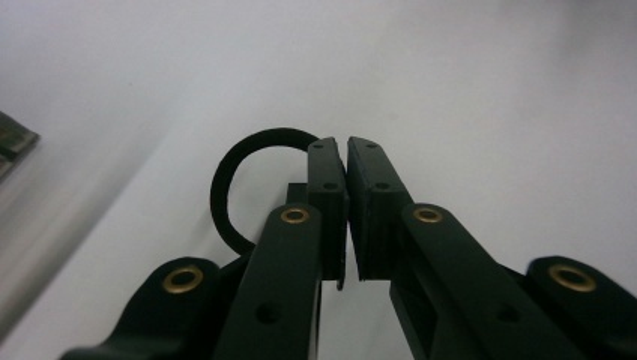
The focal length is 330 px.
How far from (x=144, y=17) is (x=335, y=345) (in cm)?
21.0

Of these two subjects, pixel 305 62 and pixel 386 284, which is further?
pixel 305 62

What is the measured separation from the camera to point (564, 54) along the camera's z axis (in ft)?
0.56

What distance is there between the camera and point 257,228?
0.440ft

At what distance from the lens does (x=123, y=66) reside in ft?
0.59

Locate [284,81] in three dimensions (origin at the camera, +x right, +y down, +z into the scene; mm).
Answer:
(-18, -52, 170)

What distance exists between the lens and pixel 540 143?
0.15 meters

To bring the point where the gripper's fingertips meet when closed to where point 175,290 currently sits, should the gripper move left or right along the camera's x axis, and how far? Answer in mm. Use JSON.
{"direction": "left", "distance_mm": 35}

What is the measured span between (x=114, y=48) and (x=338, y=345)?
19.7cm

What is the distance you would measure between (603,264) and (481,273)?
0.355 feet

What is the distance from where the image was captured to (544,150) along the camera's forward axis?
0.15 meters

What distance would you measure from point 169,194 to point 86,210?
3.8cm

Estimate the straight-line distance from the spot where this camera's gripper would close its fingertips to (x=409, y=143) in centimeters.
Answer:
5.5

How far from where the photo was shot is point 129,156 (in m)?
0.16

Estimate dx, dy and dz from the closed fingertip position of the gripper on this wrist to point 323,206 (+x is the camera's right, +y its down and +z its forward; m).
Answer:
(-0.009, 0.005, -0.027)

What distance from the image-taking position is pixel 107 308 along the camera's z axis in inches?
5.01

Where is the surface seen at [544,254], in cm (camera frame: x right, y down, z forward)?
(8.9, 2.9, 12.7)

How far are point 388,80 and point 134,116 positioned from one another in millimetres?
131

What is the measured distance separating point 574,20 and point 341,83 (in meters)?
0.14

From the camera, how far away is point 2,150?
14.7 cm

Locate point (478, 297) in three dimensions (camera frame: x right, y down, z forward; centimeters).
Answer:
(2.5, 1.8, 5.0)

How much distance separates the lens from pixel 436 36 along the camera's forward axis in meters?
0.18

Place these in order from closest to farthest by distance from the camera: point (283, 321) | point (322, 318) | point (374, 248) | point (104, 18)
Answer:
1. point (283, 321)
2. point (374, 248)
3. point (322, 318)
4. point (104, 18)

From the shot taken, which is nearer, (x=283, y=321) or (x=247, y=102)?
(x=283, y=321)

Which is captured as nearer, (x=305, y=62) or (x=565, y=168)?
(x=565, y=168)

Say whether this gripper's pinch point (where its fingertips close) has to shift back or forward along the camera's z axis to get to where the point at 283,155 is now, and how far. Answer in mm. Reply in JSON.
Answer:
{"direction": "forward", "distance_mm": 40}

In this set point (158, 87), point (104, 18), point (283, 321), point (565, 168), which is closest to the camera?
point (283, 321)
